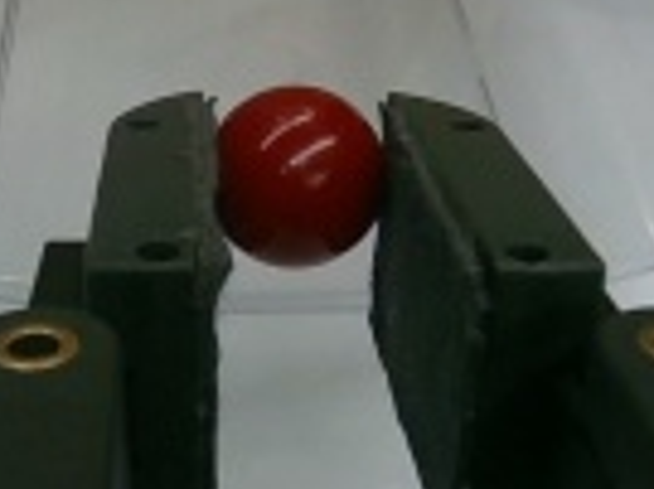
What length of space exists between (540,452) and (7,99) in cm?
7.1

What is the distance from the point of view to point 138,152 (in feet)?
0.314

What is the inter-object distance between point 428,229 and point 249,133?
0.075 feet

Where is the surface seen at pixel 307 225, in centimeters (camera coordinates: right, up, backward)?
(-0.2, 0.2, -10.6)

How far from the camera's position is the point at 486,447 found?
0.087 meters

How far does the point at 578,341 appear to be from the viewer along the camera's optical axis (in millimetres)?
83

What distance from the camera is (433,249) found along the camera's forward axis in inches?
3.65

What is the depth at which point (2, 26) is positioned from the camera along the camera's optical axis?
0.112 meters

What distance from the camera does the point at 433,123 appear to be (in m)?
0.105

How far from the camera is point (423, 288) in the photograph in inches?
3.75

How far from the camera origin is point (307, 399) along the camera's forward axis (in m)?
0.157

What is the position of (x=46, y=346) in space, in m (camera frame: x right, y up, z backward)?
(-0.021, -0.007, -0.076)

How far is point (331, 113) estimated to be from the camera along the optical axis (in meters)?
0.106

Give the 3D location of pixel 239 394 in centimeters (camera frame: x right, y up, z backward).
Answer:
(-1.3, -2.2, -15.6)
